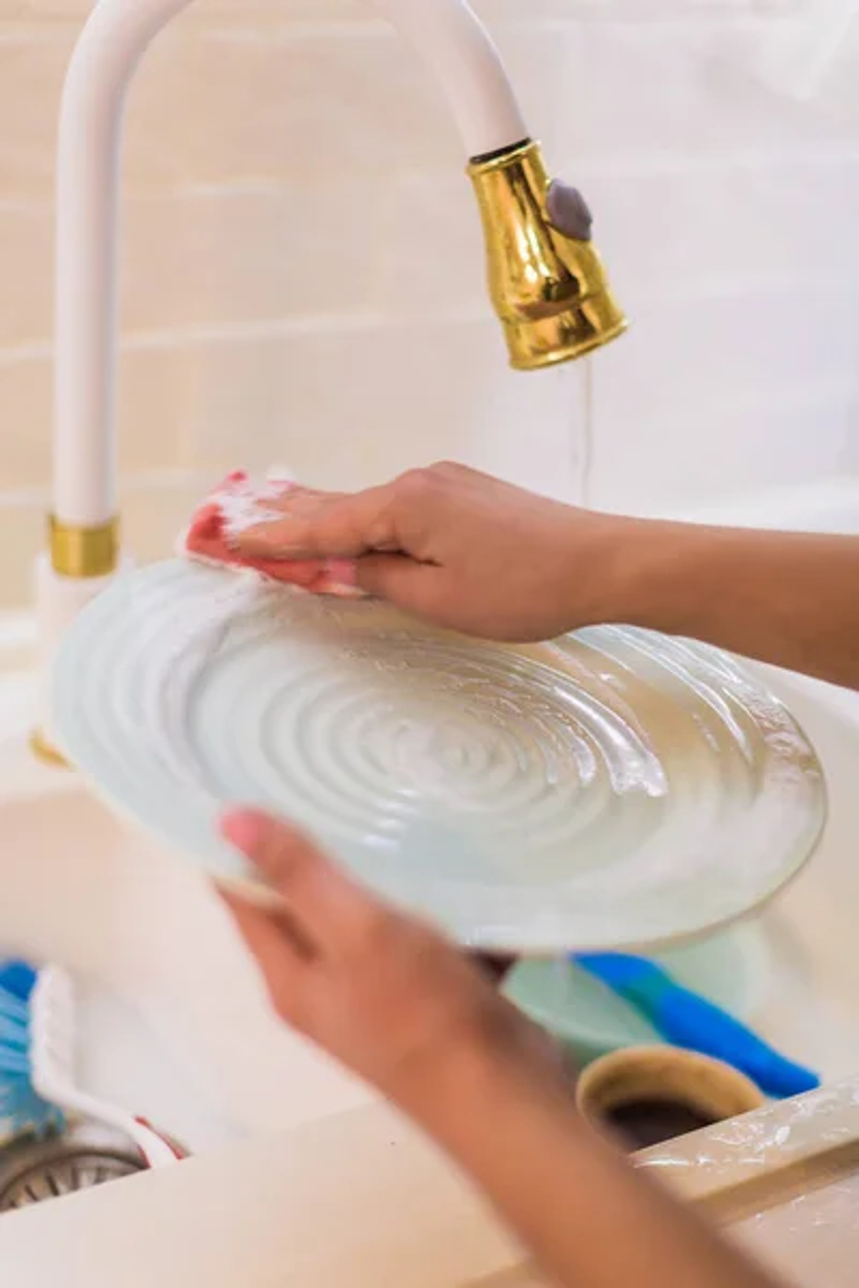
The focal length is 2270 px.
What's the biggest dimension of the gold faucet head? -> 9.0 centimetres.
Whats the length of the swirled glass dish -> 31.6 centimetres.
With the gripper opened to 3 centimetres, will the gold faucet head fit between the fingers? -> No.
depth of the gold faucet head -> 94.1 centimetres.
